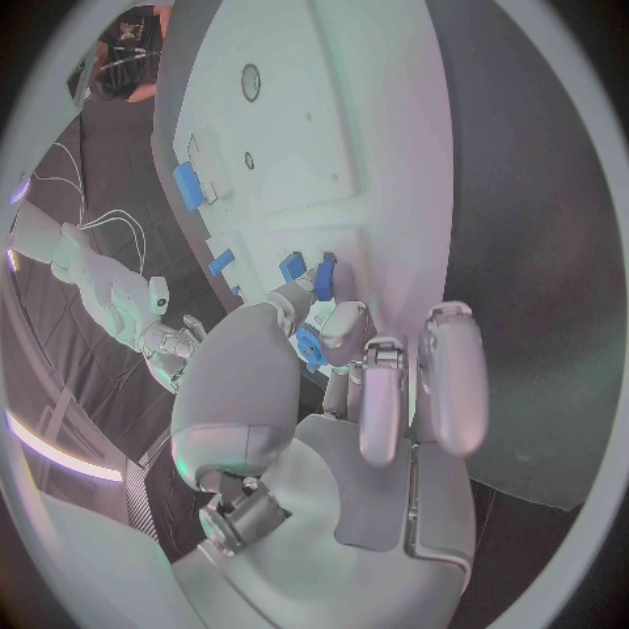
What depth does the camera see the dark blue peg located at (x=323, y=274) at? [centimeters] It's 11.7 cm away.
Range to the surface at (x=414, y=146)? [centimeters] About 5.8 cm.
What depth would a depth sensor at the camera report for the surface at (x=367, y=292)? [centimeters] 12.5 cm or so.
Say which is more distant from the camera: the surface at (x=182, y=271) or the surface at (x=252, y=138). The farther one is the surface at (x=182, y=271).
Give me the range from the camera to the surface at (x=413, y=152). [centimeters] I'd estimate 6.1 cm.
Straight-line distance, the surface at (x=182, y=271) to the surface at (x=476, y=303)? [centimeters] Straight line: 128.0 cm.
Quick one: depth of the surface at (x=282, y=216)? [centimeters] The camera is 14.1 cm from the surface at (x=282, y=216).
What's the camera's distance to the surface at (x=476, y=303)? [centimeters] Estimated at 7.9 cm.
